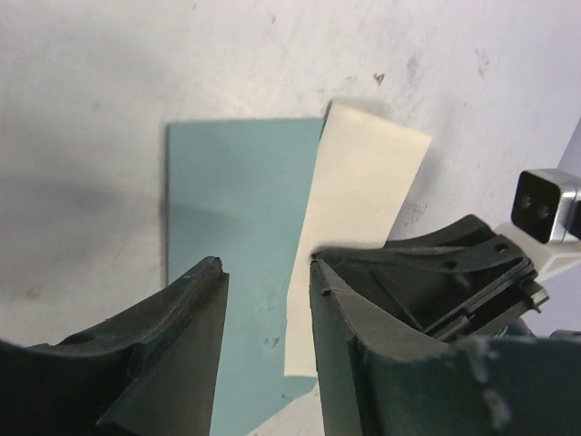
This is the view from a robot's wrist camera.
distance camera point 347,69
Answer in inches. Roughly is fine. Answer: approx. 9 in
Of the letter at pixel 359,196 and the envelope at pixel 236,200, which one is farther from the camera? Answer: the letter
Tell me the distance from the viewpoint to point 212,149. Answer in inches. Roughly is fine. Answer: approx. 7 in
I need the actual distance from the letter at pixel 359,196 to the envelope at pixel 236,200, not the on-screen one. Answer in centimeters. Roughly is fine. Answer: approx. 8 cm
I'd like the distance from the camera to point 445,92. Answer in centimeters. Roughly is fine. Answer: approx. 31 cm
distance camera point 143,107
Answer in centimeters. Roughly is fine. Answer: approx. 15 cm
